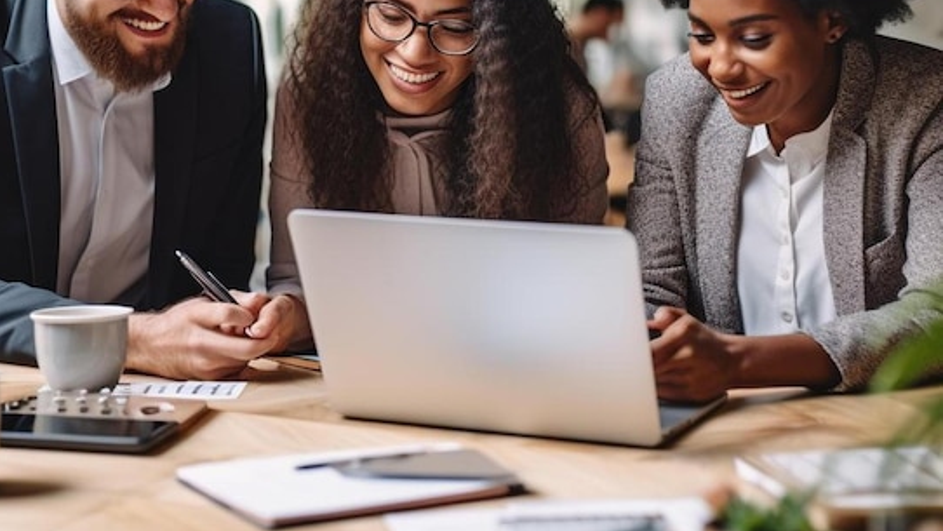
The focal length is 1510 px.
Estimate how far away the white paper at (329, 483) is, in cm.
135.7
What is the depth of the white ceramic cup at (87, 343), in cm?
167.0
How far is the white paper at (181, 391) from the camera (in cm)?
176.7
